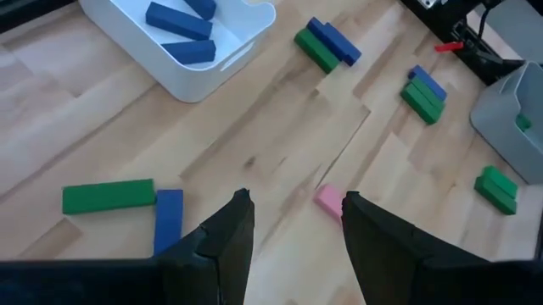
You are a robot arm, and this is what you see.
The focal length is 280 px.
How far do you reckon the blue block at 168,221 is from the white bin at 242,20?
The distance is about 253mm.

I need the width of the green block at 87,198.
Close to 25mm.

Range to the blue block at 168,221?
It's roughly 264mm from the lens.

